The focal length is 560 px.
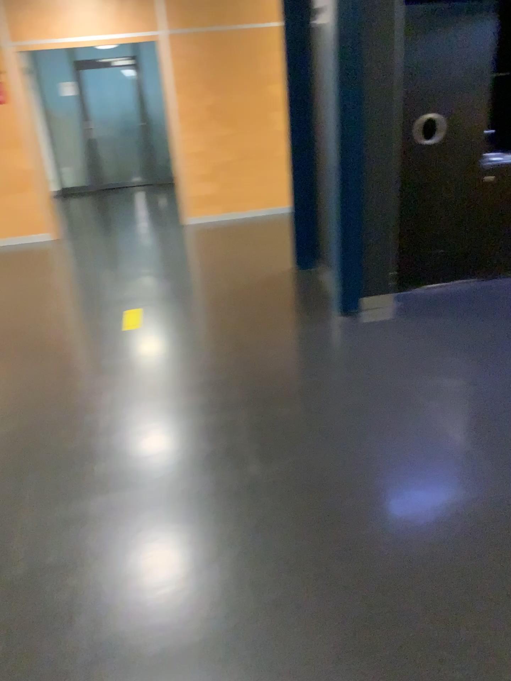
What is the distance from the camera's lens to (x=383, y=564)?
1.83m

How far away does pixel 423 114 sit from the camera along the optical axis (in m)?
3.69

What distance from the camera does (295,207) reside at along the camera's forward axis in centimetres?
450

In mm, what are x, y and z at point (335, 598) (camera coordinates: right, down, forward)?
(249, 815, 1721)

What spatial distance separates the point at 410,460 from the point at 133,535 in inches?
44.7

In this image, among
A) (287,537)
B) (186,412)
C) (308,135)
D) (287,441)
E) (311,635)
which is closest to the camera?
(311,635)

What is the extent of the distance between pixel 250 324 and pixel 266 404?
1034 mm

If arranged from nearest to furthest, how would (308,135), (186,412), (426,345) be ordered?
1. (186,412)
2. (426,345)
3. (308,135)

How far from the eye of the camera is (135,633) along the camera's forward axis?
166 centimetres

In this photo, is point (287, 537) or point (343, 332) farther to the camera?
point (343, 332)

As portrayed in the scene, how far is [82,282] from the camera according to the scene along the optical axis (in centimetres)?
490

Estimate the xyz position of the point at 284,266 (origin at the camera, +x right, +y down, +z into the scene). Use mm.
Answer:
(263, -579, 4840)

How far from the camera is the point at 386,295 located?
396 cm

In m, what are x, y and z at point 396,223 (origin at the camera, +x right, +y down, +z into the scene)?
(1.00, -0.77, 3.93)

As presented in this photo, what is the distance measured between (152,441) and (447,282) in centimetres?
265

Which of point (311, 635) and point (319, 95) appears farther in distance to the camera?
point (319, 95)

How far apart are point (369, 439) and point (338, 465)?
0.77ft

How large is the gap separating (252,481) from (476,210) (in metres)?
2.81

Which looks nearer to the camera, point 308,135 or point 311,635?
point 311,635

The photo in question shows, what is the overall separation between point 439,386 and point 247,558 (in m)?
1.42

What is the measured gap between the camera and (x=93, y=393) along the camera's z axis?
3.04 metres

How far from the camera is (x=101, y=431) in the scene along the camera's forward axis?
8.84ft

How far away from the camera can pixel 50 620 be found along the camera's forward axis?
1.73 metres
